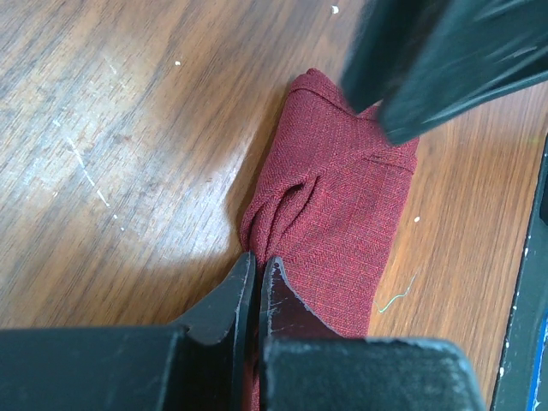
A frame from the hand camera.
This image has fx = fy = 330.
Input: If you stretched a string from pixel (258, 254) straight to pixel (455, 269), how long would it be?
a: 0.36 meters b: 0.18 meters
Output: b
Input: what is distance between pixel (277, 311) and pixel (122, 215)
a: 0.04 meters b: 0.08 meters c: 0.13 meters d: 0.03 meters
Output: b
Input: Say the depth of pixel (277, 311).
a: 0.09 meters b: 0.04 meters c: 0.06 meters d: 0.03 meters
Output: a
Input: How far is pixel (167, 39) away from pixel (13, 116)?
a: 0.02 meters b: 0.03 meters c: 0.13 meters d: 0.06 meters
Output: d
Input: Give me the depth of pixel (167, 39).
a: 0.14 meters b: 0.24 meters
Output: a
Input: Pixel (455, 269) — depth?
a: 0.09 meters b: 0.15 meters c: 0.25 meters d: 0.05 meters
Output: c
